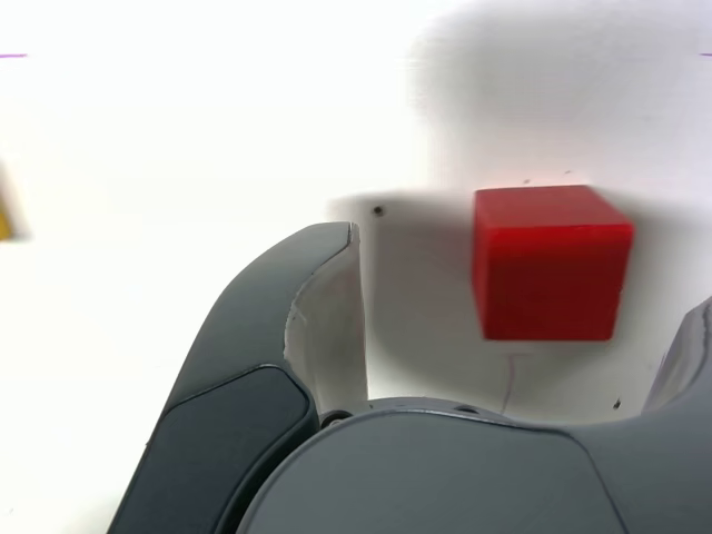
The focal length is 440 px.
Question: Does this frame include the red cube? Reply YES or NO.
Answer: YES

